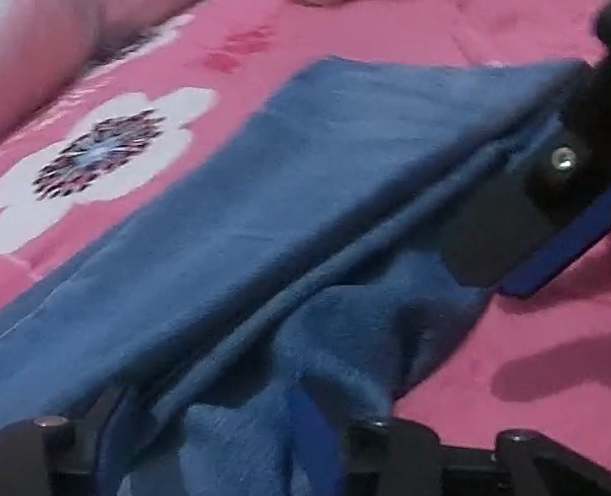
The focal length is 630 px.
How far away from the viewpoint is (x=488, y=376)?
0.575 ft

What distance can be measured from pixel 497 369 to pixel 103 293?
0.530 feet

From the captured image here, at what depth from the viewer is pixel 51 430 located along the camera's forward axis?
0.093 metres

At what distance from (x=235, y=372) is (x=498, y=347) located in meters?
0.079

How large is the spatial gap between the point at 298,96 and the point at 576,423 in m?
0.226

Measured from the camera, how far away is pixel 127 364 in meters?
0.162

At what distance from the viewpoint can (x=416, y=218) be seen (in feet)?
0.697

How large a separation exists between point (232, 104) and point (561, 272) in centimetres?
35.2

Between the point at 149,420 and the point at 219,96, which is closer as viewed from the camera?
the point at 149,420

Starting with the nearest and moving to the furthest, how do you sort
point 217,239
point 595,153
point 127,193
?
point 595,153 < point 217,239 < point 127,193

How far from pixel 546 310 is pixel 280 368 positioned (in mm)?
86

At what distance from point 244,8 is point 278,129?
0.568 meters

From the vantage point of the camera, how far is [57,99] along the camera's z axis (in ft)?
2.501

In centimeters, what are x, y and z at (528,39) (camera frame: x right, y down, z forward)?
(14.6, -13.2, 37.2)

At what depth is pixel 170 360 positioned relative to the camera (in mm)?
168

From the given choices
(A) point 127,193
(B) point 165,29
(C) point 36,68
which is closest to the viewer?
(A) point 127,193

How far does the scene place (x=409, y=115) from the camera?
0.938ft

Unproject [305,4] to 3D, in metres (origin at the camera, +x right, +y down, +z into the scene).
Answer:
(0.006, -0.289, 0.715)

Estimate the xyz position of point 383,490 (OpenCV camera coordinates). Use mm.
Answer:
(11, 33, 82)

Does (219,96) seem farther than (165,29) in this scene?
No

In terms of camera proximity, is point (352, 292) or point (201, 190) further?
point (201, 190)

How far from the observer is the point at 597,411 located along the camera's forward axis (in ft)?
0.495

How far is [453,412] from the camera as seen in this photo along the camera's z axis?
6.67 inches
